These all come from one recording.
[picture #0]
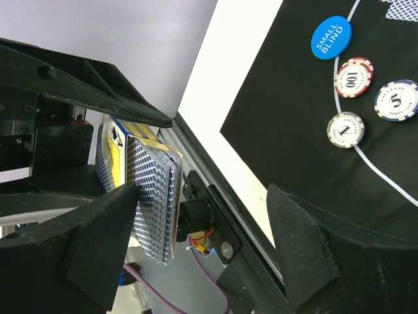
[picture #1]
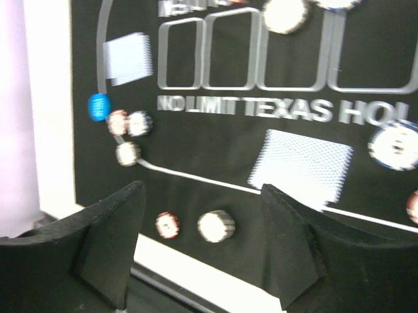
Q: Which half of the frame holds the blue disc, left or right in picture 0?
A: right
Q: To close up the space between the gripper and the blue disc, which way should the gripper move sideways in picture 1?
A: left
